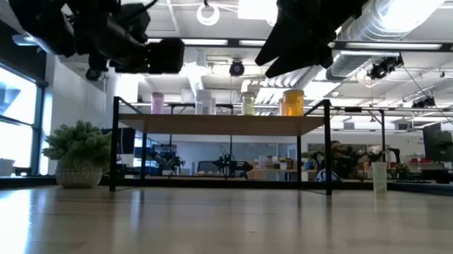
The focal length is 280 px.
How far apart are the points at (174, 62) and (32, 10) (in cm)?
20.8
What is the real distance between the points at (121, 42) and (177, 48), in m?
0.094
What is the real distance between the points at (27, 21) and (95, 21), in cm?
8.8
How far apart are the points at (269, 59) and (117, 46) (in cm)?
23.7
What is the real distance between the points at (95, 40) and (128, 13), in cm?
13.0
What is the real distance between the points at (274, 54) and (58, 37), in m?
0.304
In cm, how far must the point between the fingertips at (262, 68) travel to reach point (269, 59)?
3.1
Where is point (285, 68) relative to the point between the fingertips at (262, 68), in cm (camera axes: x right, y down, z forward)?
3.5, -0.2, 0.8
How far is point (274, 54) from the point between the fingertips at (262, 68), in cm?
4.0
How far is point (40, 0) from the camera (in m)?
0.380
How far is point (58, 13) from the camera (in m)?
0.391
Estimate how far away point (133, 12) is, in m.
0.490
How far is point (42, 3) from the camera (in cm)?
38.0
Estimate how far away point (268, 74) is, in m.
0.429
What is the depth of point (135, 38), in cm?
47.9
